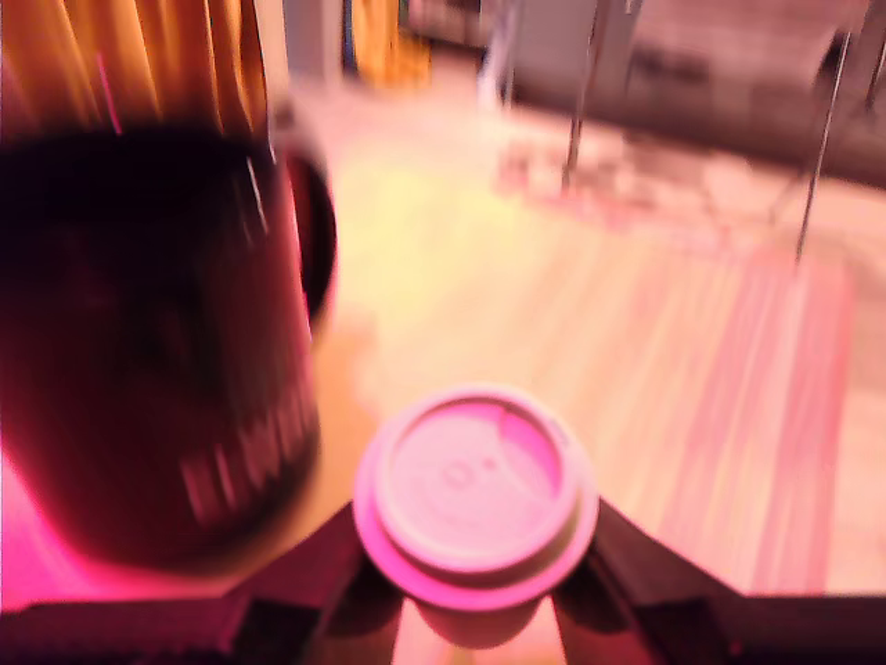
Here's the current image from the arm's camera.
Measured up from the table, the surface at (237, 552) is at 0 cm.
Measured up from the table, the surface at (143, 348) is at 8 cm.
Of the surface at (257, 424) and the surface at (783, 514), the surface at (257, 424) is higher.
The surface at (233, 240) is 9 cm above the table.
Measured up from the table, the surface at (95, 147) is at 9 cm.
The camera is 16 cm above the table.
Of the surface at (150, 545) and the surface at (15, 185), the surface at (15, 185) is higher.
